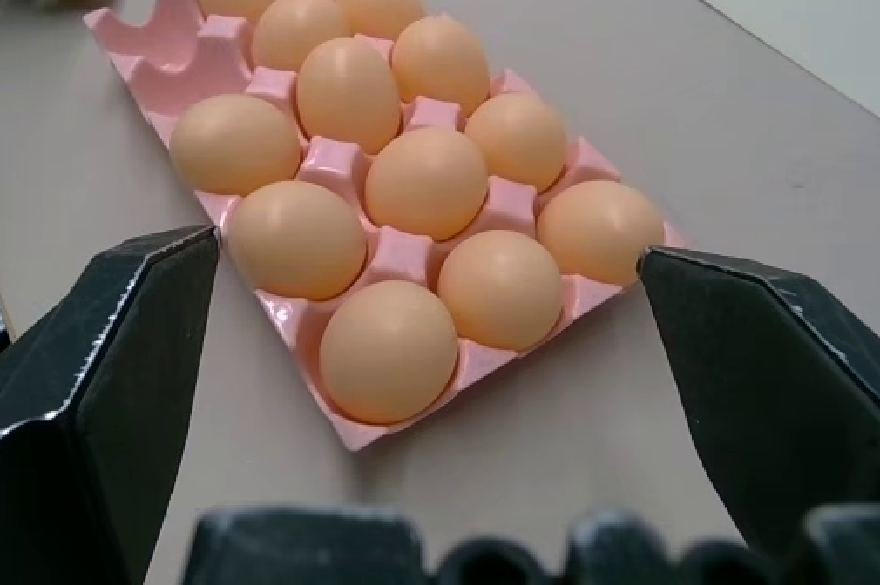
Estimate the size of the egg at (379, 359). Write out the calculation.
True span ≈ 4.2 cm
Edge pixels: (335, 404), (438, 301)
Apparent span = √((438 − 335)² + (404 − 301)²) = 146 px
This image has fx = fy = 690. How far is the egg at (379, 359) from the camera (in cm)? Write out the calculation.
Depth = focal length × true span / apparent span = 690 × 4.2 / 146 = 19.8 cm
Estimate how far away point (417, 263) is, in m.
0.222
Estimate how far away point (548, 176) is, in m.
0.254
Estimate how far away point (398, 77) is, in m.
0.277
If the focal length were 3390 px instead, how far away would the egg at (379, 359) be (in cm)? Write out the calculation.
Depth = focal length × true span / apparent span = 3390 × 4.2 / 146 = 97.5 cm
